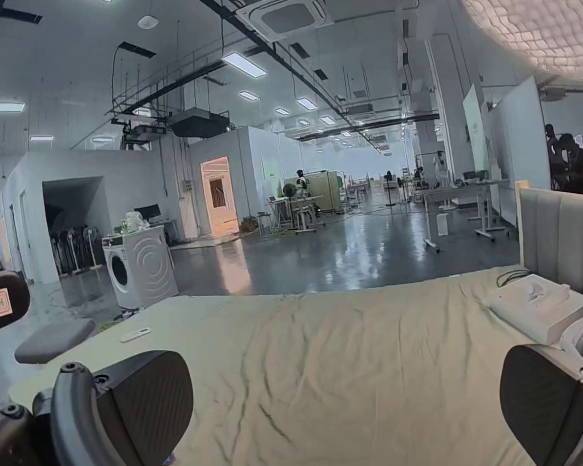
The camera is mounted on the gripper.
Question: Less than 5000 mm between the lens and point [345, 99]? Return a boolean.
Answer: False

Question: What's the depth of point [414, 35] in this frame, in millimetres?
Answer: It's 5188 mm away.

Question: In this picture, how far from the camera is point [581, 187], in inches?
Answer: The depth is 89.4 in.

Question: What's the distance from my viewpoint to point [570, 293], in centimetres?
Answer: Point [570, 293] sits about 52.3 cm away.

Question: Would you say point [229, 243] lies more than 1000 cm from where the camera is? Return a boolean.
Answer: False

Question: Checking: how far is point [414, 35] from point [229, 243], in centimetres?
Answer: About 678.3 cm, straight-line.

